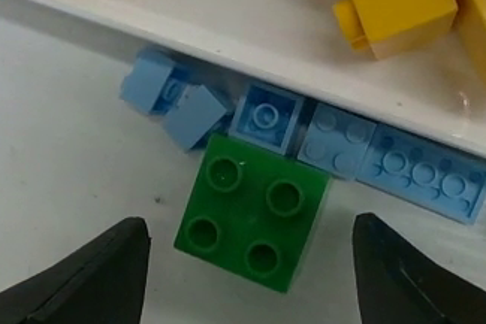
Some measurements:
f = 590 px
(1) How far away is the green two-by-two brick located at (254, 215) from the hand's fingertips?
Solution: roughly 6 mm
